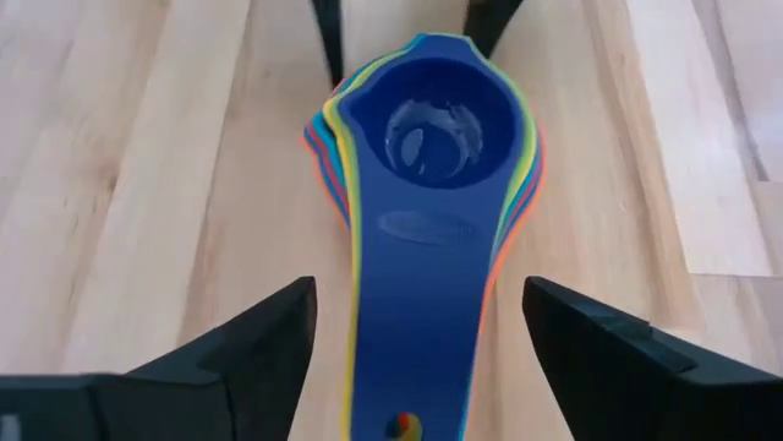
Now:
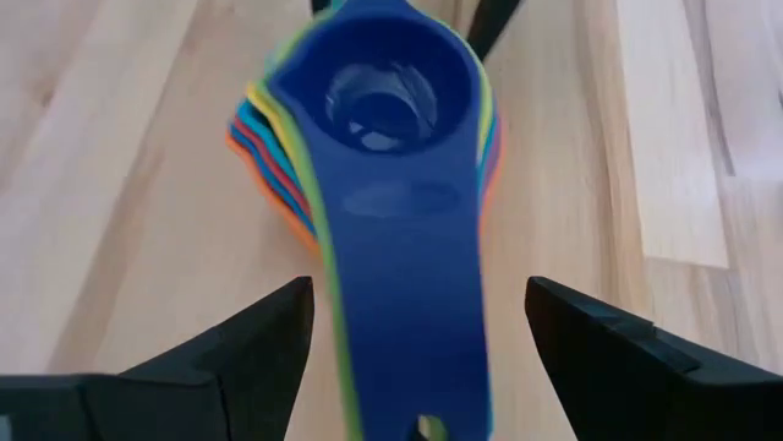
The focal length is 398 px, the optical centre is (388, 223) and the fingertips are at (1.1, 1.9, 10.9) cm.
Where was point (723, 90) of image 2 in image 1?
[745, 93]
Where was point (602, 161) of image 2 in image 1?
[637, 184]
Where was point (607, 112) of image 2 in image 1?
[636, 133]
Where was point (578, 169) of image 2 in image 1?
[615, 194]
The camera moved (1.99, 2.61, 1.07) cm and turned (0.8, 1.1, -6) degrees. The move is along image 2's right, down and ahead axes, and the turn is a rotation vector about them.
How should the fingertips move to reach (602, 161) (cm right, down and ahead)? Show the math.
In image 1: (637, 184)
Lens distortion: small
Without the rotation = (637, 184) rotated by (-0.8, -1.1, 6) degrees = (629, 216)
Shift in y = 216 - 161 = 55 px
Pixels from centre = 216 - 223 = -7 px
Depth = (focal length * move down - pixels from centre * move ahead) / shift = (398 * 2.61 - (-7) * 1.07) / 55 = (1038.78 - (-7.49)) / 55 = 1046.27 / 55 = 19.0 cm
Right of the camera = (x - centre x) * depth / focal length = (602 - 388) * 19.0 / 398 = 10.2 cm
Down from the camera = (y - centre y) * depth / focal length = (161 - 223) * 19.0 / 398 = -3.0 cm
From the fingertips = (right, down, depth) - fingertips = (10.2, -3.0, 19.0) - (1.1, 1.9, 10.9) = (9.1, -4.9, 8.1) cm
Would closing now pinch that exact spot? no
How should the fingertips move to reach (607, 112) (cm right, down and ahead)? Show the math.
In image 1: (636, 133)
Lens distortion: small
Without the rotation = (636, 133) rotated by (-0.8, -1.1, 6) degrees = (633, 165)
Shift in y = 165 - 112 = 53 px
Pixels from centre = 165 - 223 = -58 px
Depth = (focal length * move down - pixels from centre * move ahead) / shift = (398 * 2.61 - (-58) * 1.07) / 53 = (1038.78 - (-62.06)) / 53 = 1100.84 / 53 = 20.8 cm
Right of the camera = (x - centre x) * depth / focal length = (607 - 388) * 20.8 / 398 = 11.4 cm
Down from the camera = (y - centre y) * depth / focal length = (112 - 223) * 20.8 / 398 = -5.8 cm
From the fingertips = (right, down, depth) - fingertips = (11.4, -5.8, 20.8) - (1.1, 1.9, 10.9) = (10.3, -7.7, 9.9) cm
Would closing now pinch that exact spot? no
